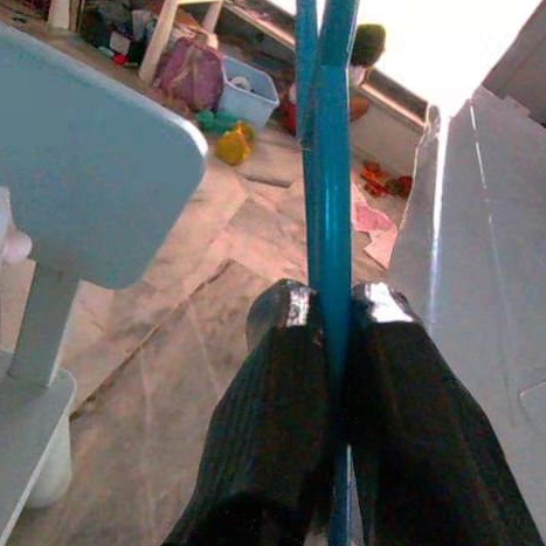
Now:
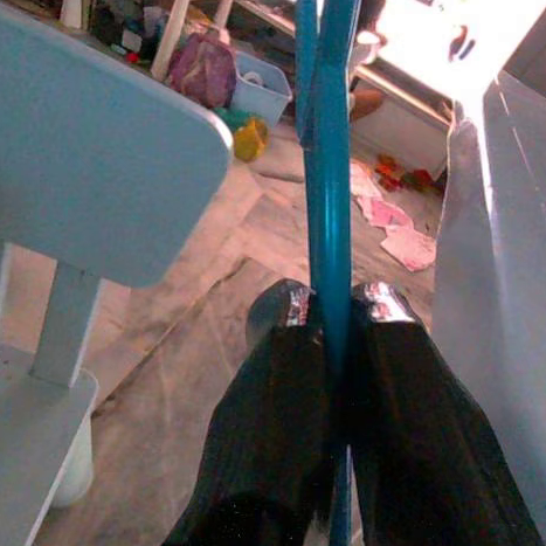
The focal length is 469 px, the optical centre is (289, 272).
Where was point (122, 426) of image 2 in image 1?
[101, 426]
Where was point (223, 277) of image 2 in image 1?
[207, 280]
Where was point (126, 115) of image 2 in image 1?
[104, 122]
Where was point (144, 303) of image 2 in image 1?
[127, 305]
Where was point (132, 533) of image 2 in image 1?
[110, 533]
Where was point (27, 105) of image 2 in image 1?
[7, 112]
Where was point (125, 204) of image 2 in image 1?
[103, 208]
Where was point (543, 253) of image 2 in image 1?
[483, 261]
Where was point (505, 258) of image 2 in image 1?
[444, 266]
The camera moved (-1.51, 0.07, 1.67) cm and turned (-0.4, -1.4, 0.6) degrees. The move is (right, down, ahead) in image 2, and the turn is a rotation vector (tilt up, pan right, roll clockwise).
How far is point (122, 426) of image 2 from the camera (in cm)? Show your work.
Match in image 1: (101, 426)
Lens distortion: small
With the camera's turn undone = (101, 426) rotated by (0.4, 1.4, -0.6) degrees = (116, 423)
Shift in x = 116 - 122 = -6 px, too small to triangulate
Depth: about 86.3 cm
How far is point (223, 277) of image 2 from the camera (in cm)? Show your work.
Match in image 1: (207, 280)
Lens distortion: small
With the camera's turn undone = (207, 280) rotated by (0.4, 1.4, -0.6) degrees = (219, 277)
Shift in x = 219 - 223 = -4 px, too small to triangulate
Depth: about 122.0 cm
